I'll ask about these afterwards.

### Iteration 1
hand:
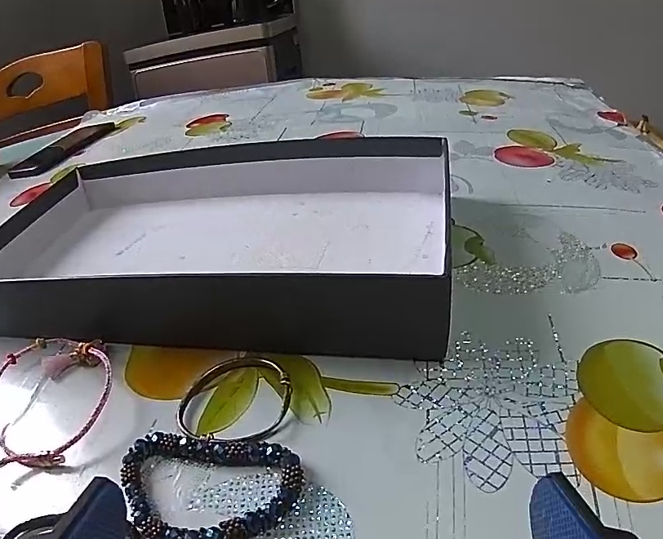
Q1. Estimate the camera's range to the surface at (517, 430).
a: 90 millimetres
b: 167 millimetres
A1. b: 167 millimetres


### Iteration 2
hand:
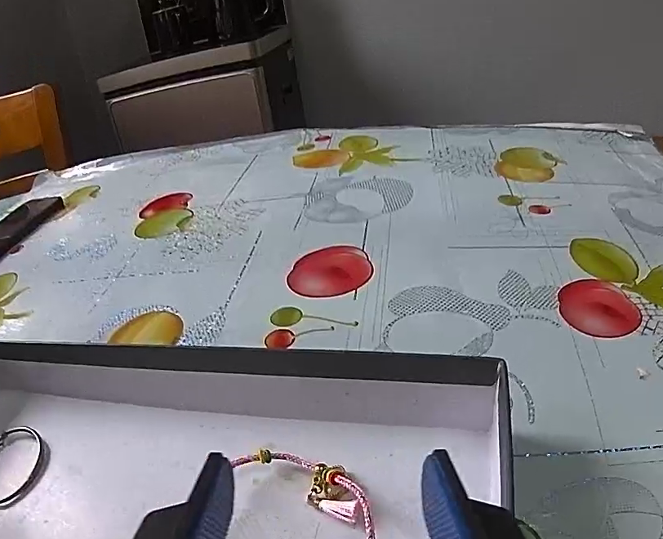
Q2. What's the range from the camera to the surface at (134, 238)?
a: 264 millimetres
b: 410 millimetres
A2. b: 410 millimetres

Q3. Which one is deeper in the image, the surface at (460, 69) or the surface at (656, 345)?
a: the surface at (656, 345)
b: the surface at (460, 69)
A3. b: the surface at (460, 69)

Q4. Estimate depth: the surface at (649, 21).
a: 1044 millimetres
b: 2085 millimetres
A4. a: 1044 millimetres


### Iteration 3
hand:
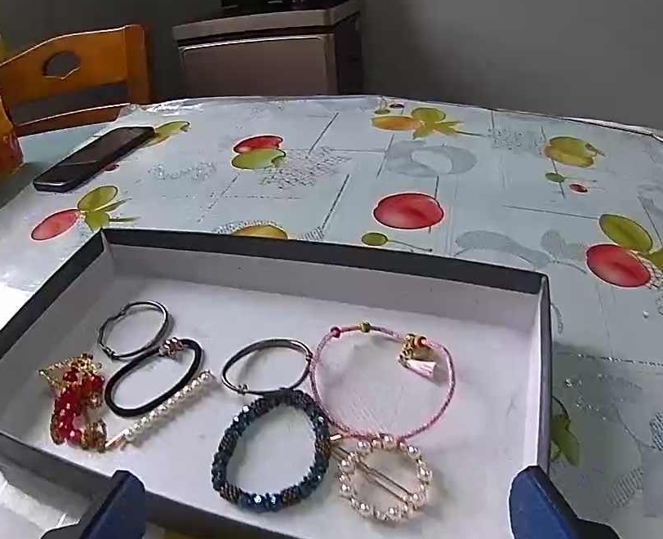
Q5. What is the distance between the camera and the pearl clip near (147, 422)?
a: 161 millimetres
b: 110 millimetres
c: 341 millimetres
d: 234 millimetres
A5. d: 234 millimetres


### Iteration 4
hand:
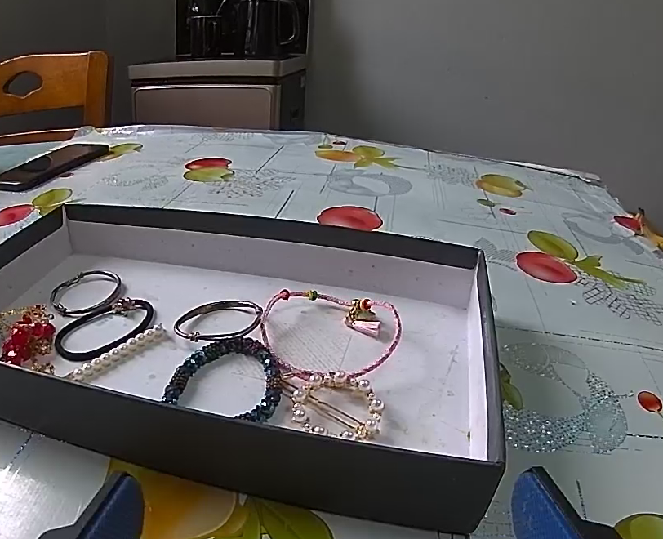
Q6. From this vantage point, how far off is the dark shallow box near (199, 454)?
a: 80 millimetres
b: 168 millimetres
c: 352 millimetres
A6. b: 168 millimetres

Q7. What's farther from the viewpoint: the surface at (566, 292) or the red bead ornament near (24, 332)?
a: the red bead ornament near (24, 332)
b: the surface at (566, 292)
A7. b: the surface at (566, 292)

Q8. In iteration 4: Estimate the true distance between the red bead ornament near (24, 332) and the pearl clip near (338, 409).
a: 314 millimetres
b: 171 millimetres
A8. b: 171 millimetres

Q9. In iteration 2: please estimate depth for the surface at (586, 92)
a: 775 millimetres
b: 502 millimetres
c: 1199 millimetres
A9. c: 1199 millimetres

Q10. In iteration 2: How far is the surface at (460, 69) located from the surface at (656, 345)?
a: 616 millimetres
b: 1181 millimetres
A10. b: 1181 millimetres

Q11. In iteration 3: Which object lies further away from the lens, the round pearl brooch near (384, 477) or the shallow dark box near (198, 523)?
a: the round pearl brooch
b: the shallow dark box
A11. a: the round pearl brooch

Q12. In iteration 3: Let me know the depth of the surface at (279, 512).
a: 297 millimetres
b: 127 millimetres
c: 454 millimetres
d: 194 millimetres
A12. d: 194 millimetres

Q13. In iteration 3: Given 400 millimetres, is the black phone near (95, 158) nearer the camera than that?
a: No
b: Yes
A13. a: No

